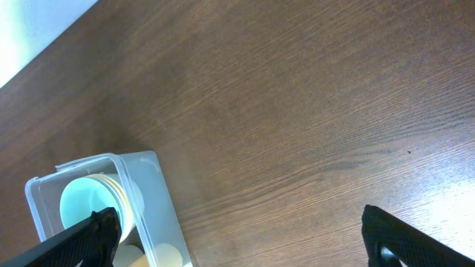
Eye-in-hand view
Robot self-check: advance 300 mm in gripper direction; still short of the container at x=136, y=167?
No
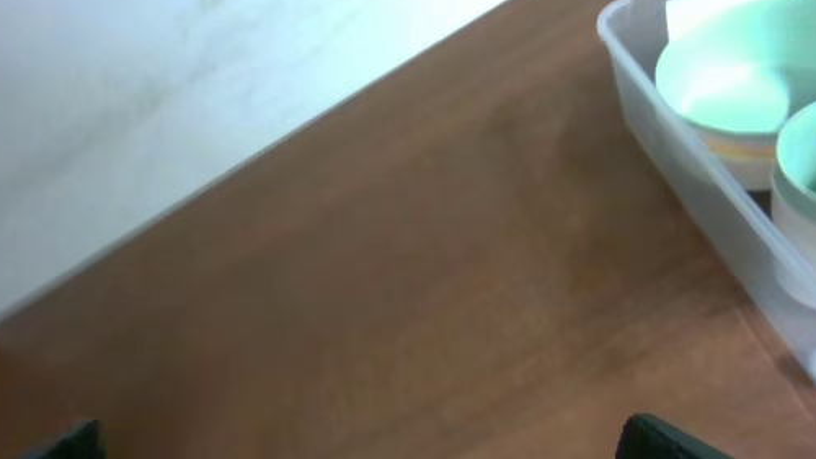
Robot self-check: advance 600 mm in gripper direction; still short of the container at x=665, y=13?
No
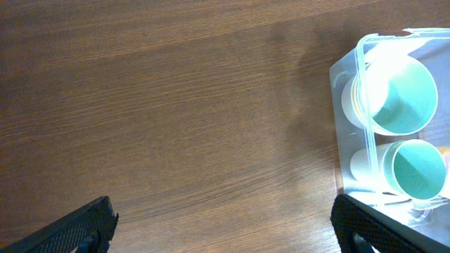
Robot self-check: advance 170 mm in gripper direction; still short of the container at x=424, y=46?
Yes
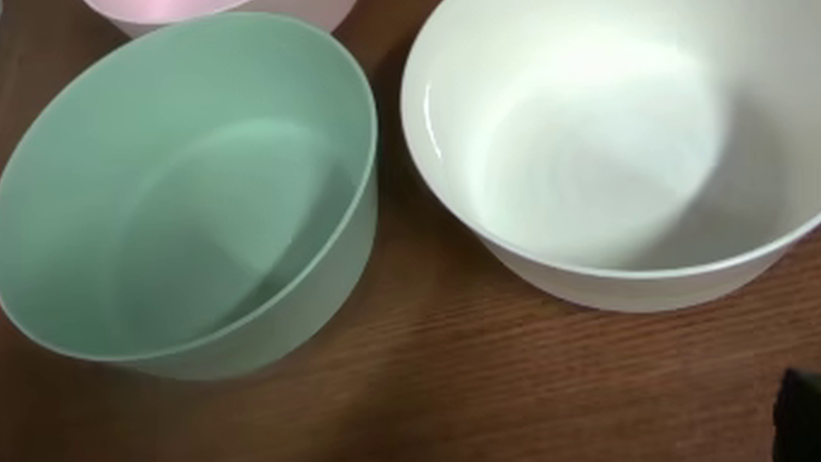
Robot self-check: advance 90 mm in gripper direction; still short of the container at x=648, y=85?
Yes
